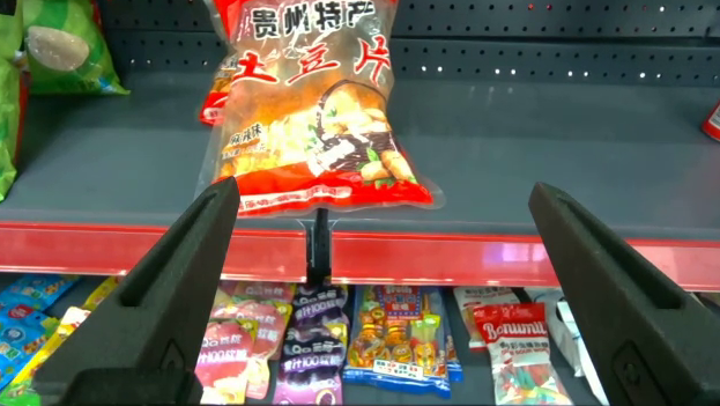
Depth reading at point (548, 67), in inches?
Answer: 19.3
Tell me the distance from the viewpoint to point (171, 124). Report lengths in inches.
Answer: 16.2
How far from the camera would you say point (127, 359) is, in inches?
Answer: 2.5
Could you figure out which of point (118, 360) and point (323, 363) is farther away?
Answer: point (323, 363)
